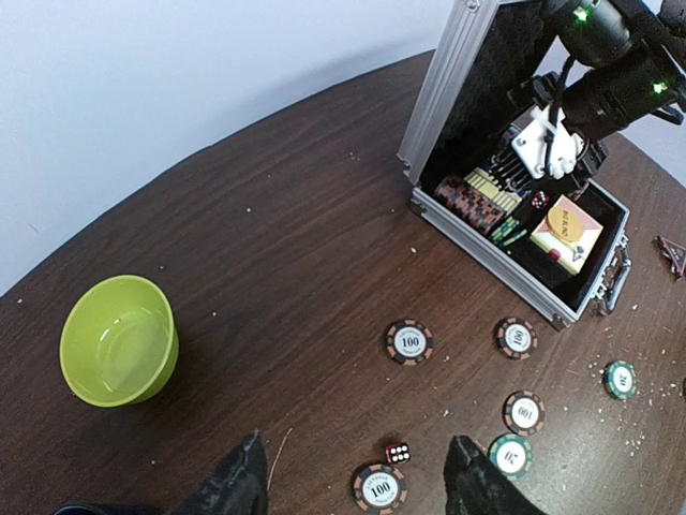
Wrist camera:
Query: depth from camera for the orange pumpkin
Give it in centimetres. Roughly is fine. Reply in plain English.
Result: I don't see any orange pumpkin in this image.
Query: Determine whether the lime-green bowl is positioned at a distance of less than 60 cm from the camera.
Result: Yep.
Query: Find the loose die. Give the pixel, then the depth in centimetres.
Result: (397, 453), 24 cm
Query: Quick check: how far is the chip at pixel (379, 489) from the point at (101, 107)? Give it in centimetres. Roughly is fine. Reply in plain English.
Result: Estimated: 45 cm.
Query: Which is closest to the camera between the point at (588, 52) and the point at (110, 181)? Reply in plain English.
Result: The nearer one is the point at (588, 52).
